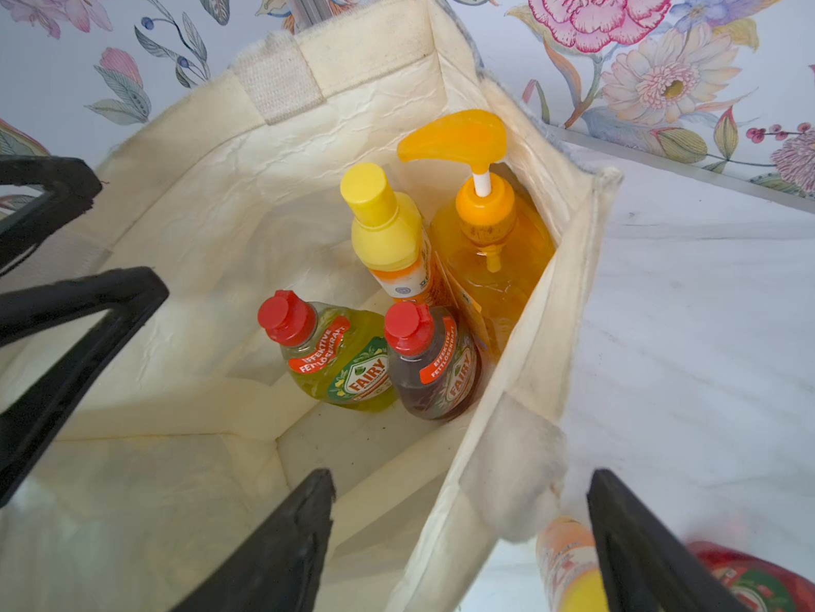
If the dark-red bottle located at (434,360) rolls and bumps the red cap located at (286,316), does the red cap located at (286,316) get pushed left or right as the camera sees it?
Left.
Should I advise someone starting from the dark-red bottle located at (434,360) to search to the left in the image for the red cap located at (286,316)?
Yes.
